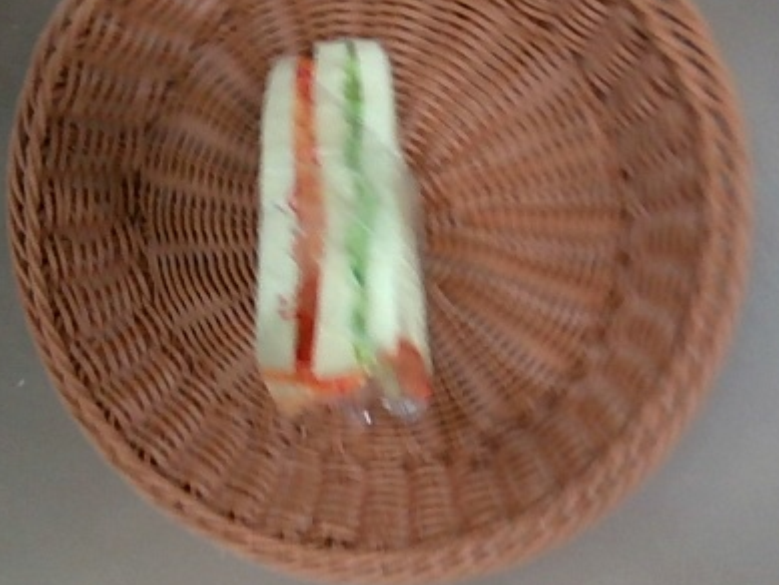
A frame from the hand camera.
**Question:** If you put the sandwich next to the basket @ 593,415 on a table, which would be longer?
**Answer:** the basket

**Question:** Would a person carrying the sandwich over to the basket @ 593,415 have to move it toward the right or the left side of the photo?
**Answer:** right

